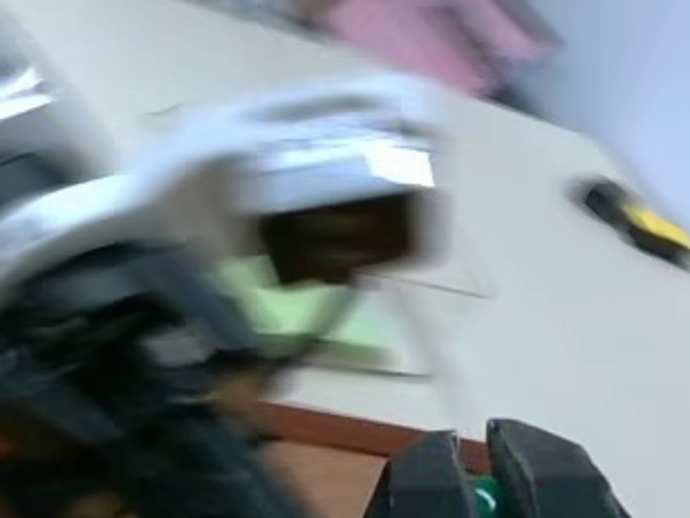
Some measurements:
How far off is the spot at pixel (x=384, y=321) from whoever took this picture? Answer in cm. Approximately 44 cm
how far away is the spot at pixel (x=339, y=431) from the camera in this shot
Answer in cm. Approximately 33 cm
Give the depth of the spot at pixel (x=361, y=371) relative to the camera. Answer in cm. Approximately 40 cm
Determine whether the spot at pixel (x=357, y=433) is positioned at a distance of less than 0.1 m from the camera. No
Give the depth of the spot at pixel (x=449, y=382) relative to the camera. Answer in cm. Approximately 43 cm
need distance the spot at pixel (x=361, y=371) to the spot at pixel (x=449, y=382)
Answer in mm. Approximately 53 mm
